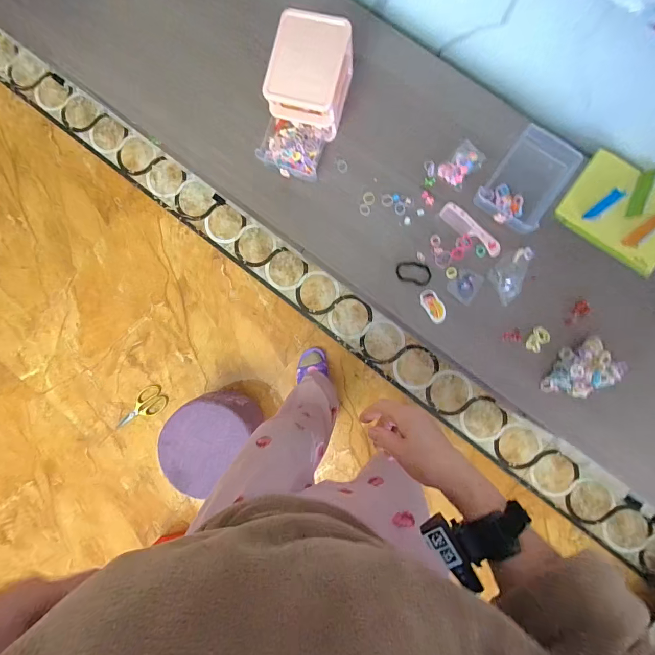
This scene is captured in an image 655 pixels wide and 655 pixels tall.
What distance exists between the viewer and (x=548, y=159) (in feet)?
2.178

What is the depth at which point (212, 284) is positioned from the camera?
4.046 ft

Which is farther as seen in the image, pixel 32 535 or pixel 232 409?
pixel 32 535

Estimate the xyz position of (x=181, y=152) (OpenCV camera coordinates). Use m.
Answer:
(-0.345, -0.412, 0.839)

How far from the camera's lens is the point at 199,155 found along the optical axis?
815mm

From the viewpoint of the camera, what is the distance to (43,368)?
49.82 inches

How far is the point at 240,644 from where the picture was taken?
17.6 centimetres

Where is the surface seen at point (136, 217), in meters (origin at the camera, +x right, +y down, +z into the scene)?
(-0.678, -0.389, 1.264)

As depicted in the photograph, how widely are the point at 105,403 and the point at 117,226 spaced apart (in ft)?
2.077

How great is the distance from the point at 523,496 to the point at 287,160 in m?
1.167

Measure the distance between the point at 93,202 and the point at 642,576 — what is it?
2192 millimetres

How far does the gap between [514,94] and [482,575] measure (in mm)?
858

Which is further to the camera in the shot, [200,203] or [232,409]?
[200,203]

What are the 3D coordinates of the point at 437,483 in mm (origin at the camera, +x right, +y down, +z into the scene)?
(112, 158, 363)

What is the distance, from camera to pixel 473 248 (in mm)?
704

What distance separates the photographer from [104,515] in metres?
1.248

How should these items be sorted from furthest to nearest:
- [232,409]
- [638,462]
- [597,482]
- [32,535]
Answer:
[32,535]
[597,482]
[232,409]
[638,462]

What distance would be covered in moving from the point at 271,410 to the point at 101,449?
646mm

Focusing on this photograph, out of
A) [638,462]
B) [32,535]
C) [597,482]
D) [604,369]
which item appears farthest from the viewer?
[32,535]

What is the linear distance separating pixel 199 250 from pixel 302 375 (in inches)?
22.09

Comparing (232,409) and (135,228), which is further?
(135,228)

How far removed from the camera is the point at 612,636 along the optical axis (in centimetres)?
26.7

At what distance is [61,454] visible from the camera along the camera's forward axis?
4.181ft
